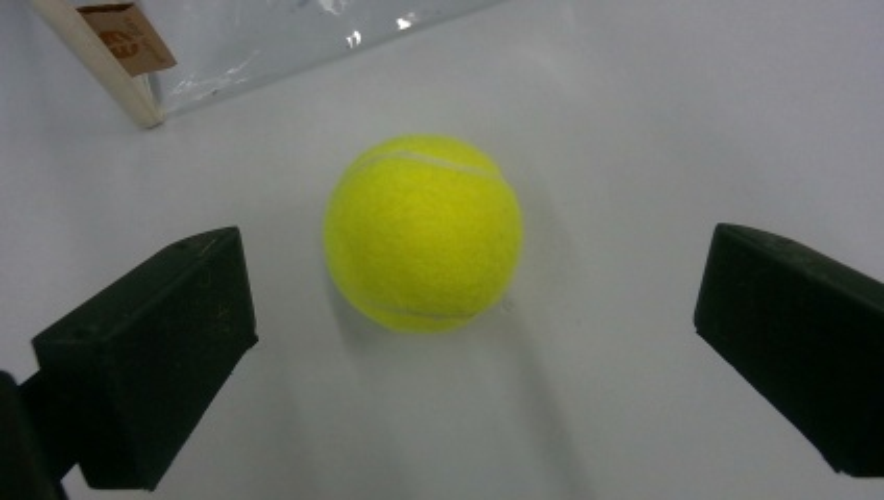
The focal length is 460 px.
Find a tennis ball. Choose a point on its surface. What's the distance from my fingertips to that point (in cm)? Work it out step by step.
Where the fingertips would meet: at (477, 276), depth: about 11.2 cm
Tennis ball: at (422, 230), depth: about 12.5 cm
Ahead = object depth - fingertip depth = 12.5 - 11.2 = 1.3 cm
Right of the fingertips: about -1.4 cm
Down from the fingertips: about -1.2 cm
Straight-line distance = sqrt(ahead^2 + right^2 + down^2) = sqrt(1.3^2 + (-1.4)^2 + (-1.2)^2) = 2.3 cm
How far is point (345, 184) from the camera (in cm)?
14.0
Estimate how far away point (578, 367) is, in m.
0.178
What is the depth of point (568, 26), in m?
0.218
